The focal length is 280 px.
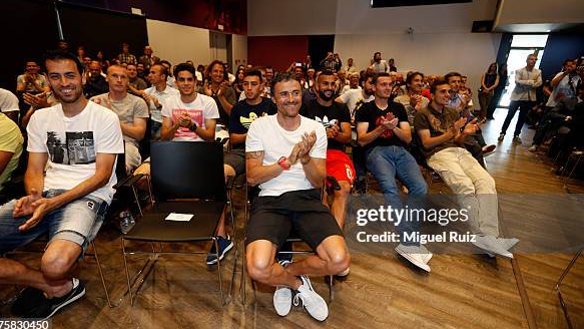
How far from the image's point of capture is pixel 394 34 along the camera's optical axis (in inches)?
440

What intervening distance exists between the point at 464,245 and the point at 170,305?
8.00ft

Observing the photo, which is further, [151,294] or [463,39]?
[463,39]

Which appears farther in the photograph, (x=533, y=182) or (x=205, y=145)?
(x=533, y=182)

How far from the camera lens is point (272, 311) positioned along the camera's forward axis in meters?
1.81

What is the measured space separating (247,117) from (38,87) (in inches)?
161

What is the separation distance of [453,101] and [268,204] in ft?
9.62

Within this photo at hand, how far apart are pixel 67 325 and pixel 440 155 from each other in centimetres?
316

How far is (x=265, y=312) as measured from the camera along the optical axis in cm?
180

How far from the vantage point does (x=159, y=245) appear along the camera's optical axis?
234 cm

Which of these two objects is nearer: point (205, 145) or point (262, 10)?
point (205, 145)

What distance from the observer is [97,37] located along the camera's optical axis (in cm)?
710

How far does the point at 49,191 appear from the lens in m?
1.80

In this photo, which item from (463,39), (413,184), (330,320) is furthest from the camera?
(463,39)

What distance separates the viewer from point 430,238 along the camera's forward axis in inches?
103

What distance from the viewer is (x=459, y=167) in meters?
2.64

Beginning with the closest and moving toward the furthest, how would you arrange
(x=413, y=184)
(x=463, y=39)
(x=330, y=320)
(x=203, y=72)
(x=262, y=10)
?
(x=330, y=320) → (x=413, y=184) → (x=203, y=72) → (x=463, y=39) → (x=262, y=10)

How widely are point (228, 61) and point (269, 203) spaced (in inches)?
510

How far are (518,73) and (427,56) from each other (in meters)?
5.42

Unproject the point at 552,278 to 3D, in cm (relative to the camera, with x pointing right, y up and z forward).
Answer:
(199, -87, 218)

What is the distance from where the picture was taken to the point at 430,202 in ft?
10.5

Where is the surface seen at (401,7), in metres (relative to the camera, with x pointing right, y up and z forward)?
(4.13, 5.93, 10.80)

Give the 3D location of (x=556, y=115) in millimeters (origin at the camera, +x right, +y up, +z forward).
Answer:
(4476, 821, 4844)
